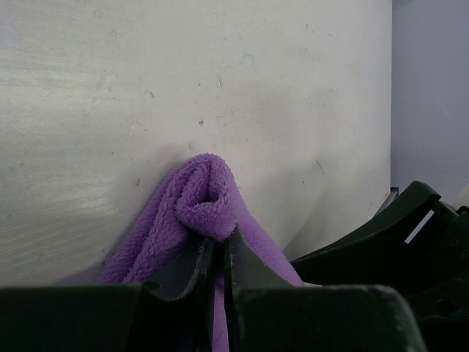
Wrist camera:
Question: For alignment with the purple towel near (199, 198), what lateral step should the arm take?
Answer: 0.9 centimeters to the left

